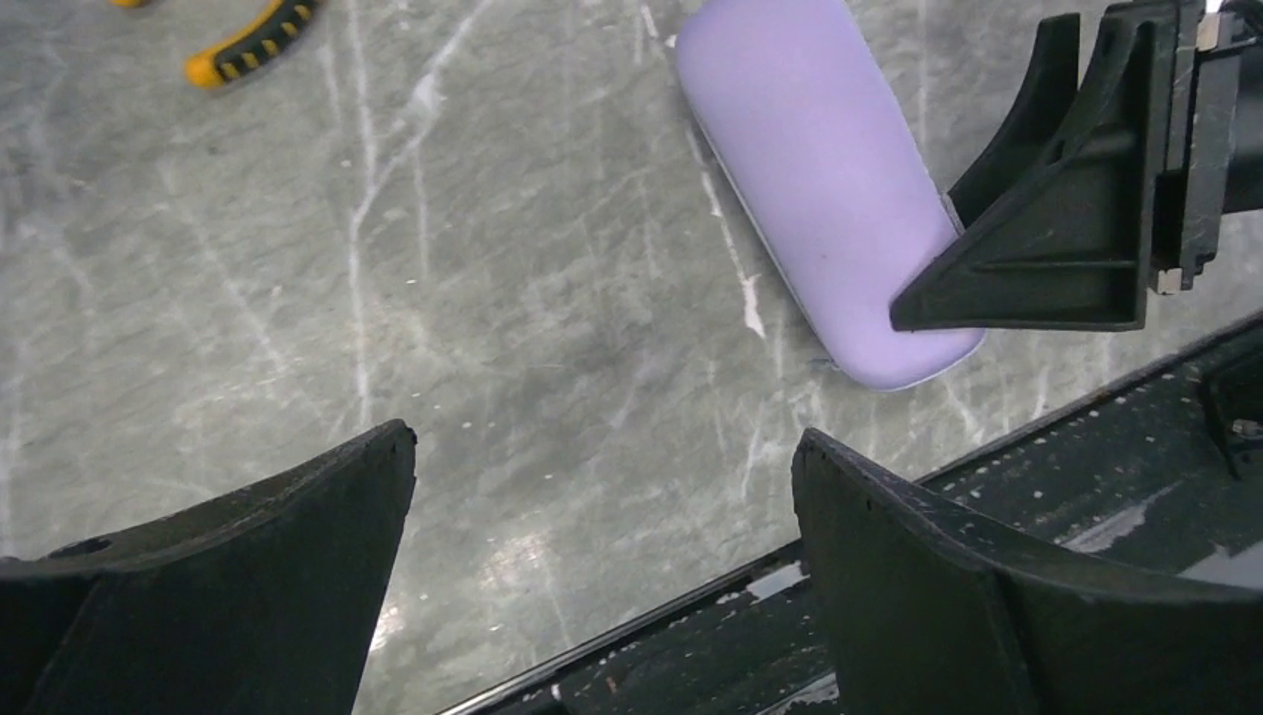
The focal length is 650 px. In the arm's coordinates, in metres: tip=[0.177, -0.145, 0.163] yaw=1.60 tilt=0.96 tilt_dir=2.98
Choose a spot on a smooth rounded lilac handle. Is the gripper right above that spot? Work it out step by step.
Smooth rounded lilac handle: pixel (787, 90)
Where the gripper would land: (528, 413)
Error right in the image: about 0.088 m
Error up in the image: about 0.127 m
Image right, in the arm's axes = (cos(yaw), sin(yaw)) = (cos(1.60), sin(1.60)) = (-0.029, 1.000)
Image up, in the arm's axes = (-sin(yaw), cos(yaw)) = (-1.000, -0.029)
Move = error right * image right + error up * image up = 0.088 * (-0.029, 1.000) + 0.127 * (-1.000, -0.029) = (-0.130, 0.084) m
Goal = tip + move = (0.177, -0.145) + (-0.130, 0.084) = (0.047, -0.061) m
Distance to move = sqrt((-0.130)^2 + 0.084^2) = 0.155 m
Lined up (within 0.02 m)? 0.155 >= 0.02, so no
